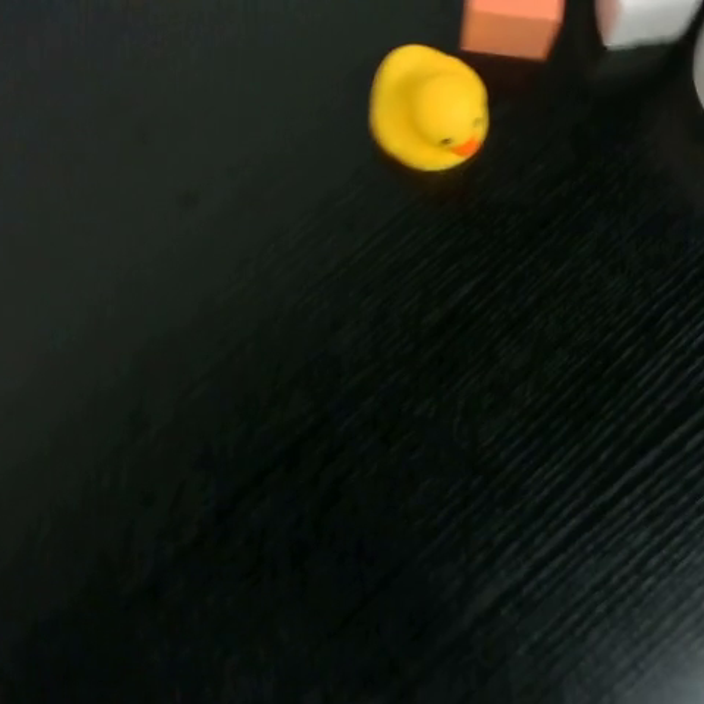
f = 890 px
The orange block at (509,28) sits 37.5 cm from the camera.
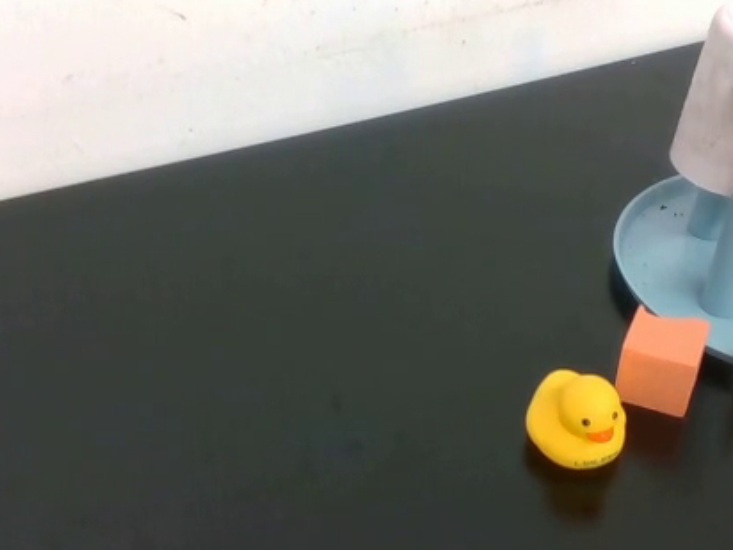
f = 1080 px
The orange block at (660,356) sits 51.6 cm from the camera.
